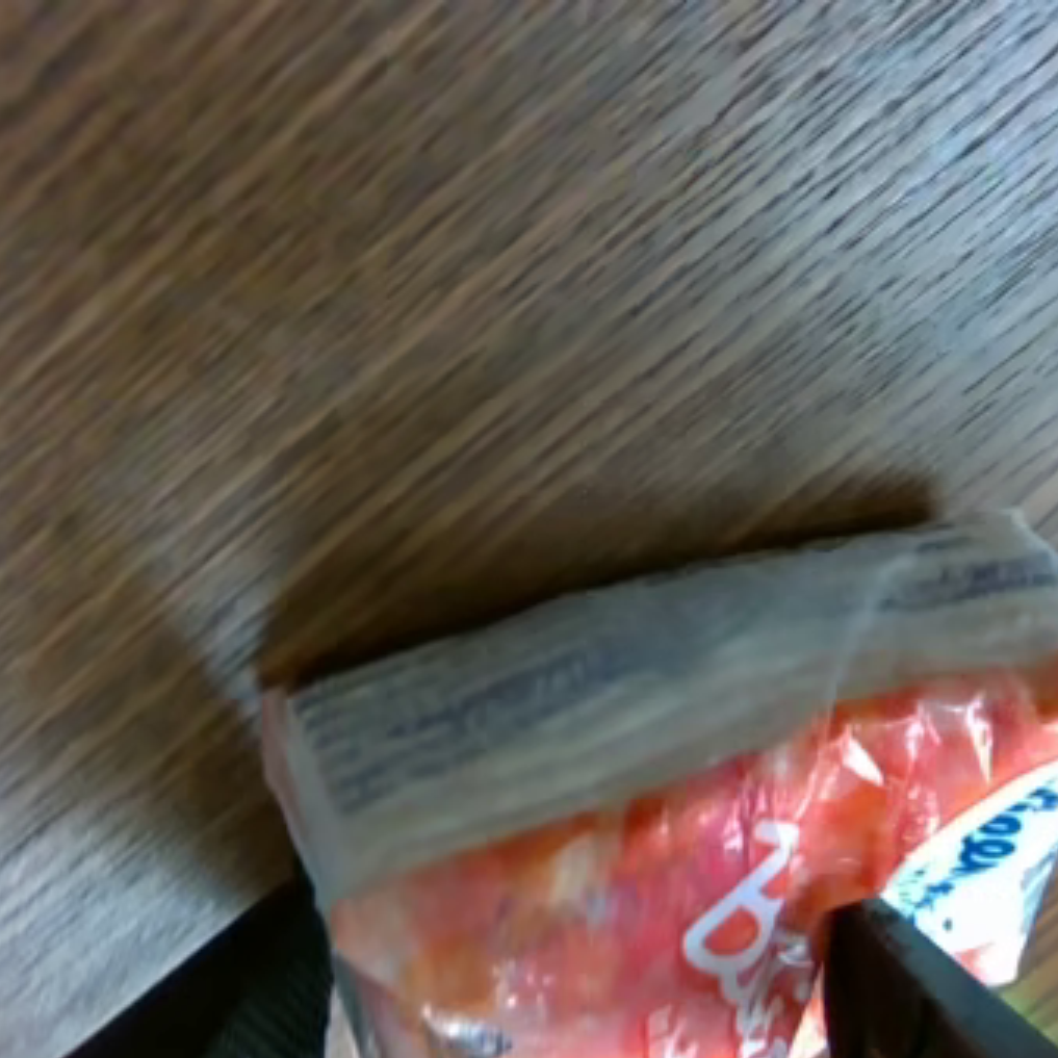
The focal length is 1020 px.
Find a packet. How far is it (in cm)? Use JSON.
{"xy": [756, 738], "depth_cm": 8.0}
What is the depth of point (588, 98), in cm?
6.9
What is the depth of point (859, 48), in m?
0.075
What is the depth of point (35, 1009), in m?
0.093
